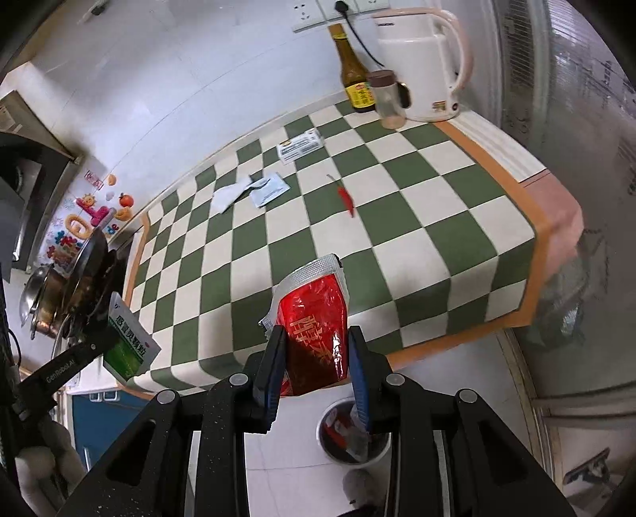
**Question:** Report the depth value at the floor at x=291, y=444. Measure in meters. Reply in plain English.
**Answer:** From the lens, the floor at x=291, y=444 is about 0.911 m away.

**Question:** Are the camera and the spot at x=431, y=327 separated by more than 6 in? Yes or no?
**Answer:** yes

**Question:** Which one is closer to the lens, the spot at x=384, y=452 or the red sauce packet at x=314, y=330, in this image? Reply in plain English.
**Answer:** Of the spot at x=384, y=452 and the red sauce packet at x=314, y=330, the lower depth value goes to the red sauce packet at x=314, y=330.

